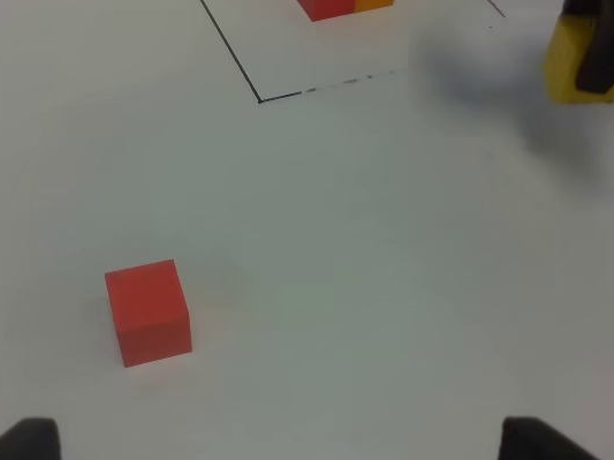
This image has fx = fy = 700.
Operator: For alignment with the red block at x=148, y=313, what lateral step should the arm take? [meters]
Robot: 0.066 m left
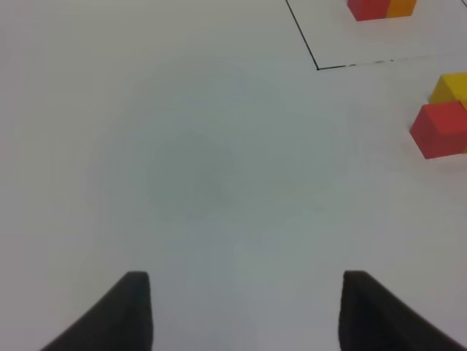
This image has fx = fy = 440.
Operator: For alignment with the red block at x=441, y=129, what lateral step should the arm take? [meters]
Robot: 0.196 m right
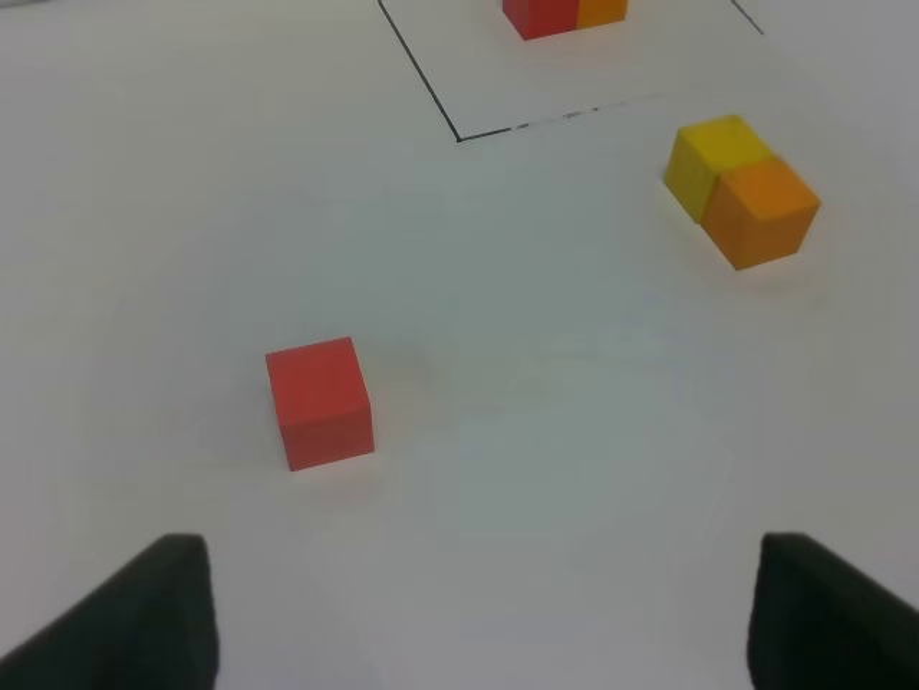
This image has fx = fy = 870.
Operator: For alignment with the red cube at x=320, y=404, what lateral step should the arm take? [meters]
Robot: 0.066 m left
